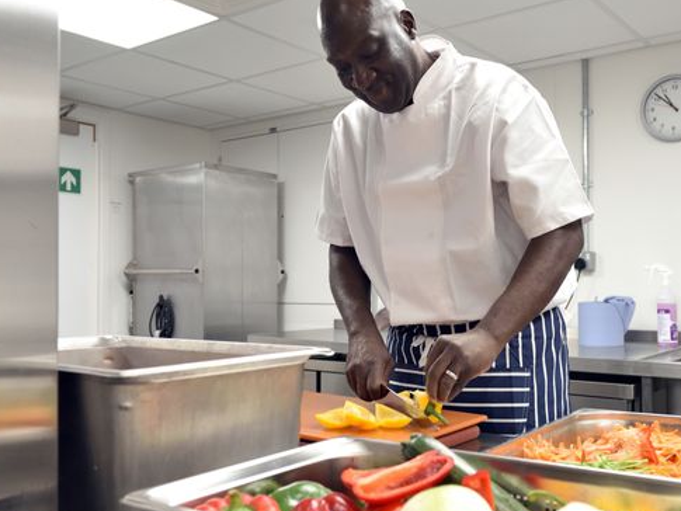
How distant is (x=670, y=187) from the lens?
12.5 feet

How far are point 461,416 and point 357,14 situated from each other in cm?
80

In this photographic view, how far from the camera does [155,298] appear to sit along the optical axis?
5471 mm

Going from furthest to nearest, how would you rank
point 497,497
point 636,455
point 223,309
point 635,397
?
point 223,309
point 635,397
point 636,455
point 497,497

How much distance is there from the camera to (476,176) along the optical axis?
146cm

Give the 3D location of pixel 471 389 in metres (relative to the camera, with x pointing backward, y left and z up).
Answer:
(-1.54, -0.28, -0.29)

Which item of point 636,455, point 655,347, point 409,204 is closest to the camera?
point 636,455

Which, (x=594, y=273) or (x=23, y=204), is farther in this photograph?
(x=594, y=273)

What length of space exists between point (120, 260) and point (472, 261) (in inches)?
178

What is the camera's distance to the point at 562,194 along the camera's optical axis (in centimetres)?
141

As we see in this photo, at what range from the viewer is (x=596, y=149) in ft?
13.4

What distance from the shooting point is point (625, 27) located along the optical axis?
11.7 ft

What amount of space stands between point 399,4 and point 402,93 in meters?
0.17

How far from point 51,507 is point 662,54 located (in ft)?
12.7

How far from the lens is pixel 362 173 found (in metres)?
1.69

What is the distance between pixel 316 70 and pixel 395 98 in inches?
118

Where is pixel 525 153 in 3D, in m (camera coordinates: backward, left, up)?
(-1.42, -0.36, 0.20)

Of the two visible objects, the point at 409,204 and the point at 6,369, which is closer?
the point at 6,369

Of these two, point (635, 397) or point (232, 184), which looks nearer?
point (635, 397)

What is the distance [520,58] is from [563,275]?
3012mm

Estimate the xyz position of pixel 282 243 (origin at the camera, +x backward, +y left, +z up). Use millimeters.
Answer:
(-5748, 446, 92)

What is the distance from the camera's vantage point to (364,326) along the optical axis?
1.61 m

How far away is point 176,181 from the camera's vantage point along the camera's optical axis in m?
5.38
